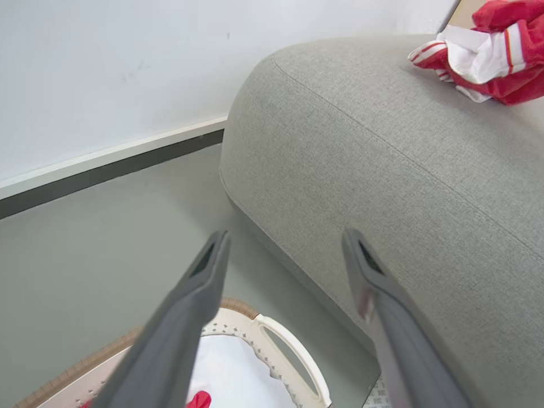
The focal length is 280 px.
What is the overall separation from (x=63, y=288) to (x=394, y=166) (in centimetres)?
49.7

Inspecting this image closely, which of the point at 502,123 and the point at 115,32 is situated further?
the point at 115,32

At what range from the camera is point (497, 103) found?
0.345 meters

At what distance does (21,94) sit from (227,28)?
36.4 cm

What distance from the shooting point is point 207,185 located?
638 mm

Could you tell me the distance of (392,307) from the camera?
71 mm

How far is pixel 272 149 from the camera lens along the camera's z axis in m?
0.361

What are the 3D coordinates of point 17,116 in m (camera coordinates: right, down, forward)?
(-0.369, -0.127, 0.399)

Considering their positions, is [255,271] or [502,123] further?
[255,271]

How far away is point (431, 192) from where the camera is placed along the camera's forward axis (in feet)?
0.877

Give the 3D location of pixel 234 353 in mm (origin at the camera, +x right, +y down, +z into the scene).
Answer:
(-48, 191, 345)

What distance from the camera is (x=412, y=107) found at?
0.309 meters

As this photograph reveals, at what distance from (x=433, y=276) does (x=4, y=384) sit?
0.524 m

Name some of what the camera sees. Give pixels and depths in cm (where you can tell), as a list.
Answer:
- basket (285, 345)
- seat (427, 186): 26.9 cm

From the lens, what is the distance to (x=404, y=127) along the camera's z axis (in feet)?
0.963

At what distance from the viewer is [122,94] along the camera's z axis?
491 millimetres

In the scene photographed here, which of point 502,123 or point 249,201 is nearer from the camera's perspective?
point 502,123

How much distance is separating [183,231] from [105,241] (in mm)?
133
